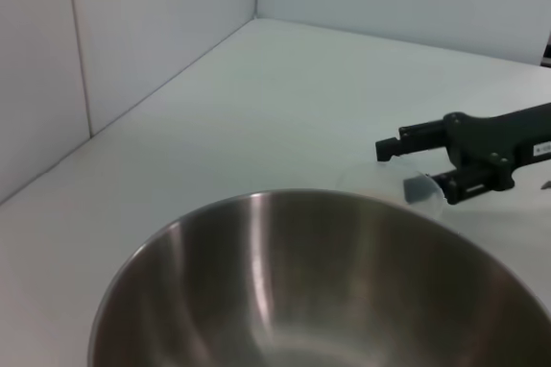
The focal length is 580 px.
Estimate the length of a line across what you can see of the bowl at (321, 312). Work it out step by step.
Physical span ~ 21.9 cm
Edges: (108, 289), (527, 289)
Span in the image = 527 - 108 = 419 px
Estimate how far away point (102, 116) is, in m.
0.59
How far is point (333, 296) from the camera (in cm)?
38.5
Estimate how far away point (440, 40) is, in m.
0.79
